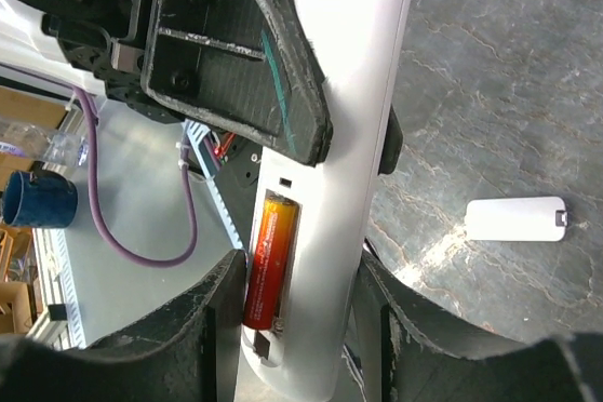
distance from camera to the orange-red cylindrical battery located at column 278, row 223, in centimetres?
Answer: Maybe 12.9 centimetres.
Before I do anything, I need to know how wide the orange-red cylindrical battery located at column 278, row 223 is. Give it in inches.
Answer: roughly 0.4 inches
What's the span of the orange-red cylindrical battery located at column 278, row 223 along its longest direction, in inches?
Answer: Approximately 1.7 inches.
